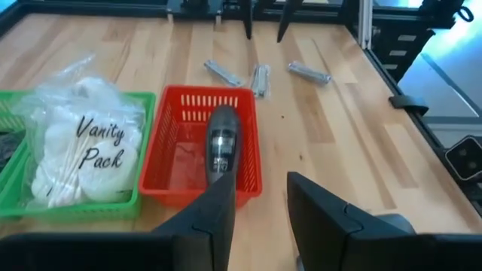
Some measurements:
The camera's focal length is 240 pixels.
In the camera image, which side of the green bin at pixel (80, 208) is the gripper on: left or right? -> Right.
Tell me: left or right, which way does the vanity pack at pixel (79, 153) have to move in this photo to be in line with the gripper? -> Right.
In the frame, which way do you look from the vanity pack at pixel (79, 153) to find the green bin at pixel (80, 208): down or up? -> Down.
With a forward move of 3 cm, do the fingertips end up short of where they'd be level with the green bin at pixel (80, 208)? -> Yes.
